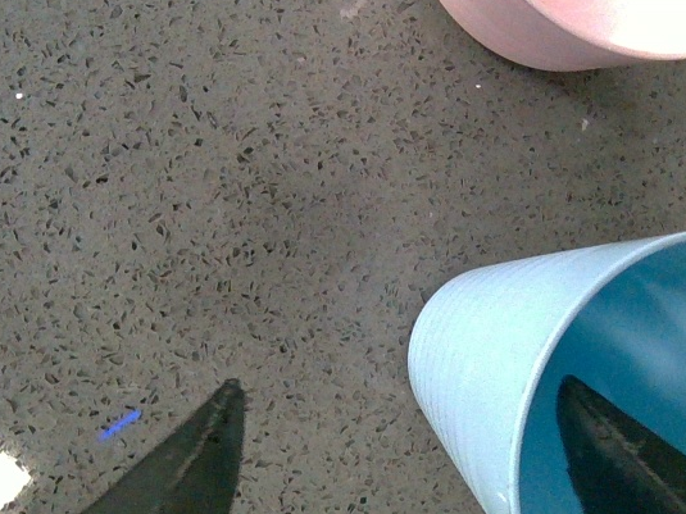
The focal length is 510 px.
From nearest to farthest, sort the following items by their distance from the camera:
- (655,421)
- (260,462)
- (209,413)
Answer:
1. (209,413)
2. (655,421)
3. (260,462)

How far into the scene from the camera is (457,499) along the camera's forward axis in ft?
0.541

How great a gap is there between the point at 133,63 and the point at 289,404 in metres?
0.106

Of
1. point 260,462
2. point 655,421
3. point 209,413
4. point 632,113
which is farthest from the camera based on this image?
point 632,113

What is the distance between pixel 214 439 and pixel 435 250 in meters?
0.101

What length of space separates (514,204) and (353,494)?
0.352 feet

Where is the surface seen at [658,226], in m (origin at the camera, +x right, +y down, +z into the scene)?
(0.115, -0.011, 0.181)

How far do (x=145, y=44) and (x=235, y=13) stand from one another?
2.7 cm

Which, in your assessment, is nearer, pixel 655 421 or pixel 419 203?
pixel 655 421

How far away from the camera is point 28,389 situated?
0.138 metres

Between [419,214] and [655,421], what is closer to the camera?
[655,421]

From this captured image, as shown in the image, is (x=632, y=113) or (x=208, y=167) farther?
(x=632, y=113)

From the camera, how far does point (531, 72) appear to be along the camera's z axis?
170 mm

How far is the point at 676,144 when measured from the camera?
18.3 cm

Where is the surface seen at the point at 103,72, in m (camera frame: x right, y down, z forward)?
(-0.065, -0.050, 0.142)

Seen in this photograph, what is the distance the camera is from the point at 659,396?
0.413 feet

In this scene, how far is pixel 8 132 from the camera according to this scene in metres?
0.137

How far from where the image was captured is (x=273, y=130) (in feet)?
0.497

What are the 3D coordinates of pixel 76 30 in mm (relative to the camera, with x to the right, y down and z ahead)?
(-71, -61, 140)

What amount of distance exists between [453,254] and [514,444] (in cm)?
9.2

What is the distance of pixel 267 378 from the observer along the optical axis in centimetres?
15.1

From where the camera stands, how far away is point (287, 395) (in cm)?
15.3

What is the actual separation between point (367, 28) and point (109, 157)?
0.084 metres
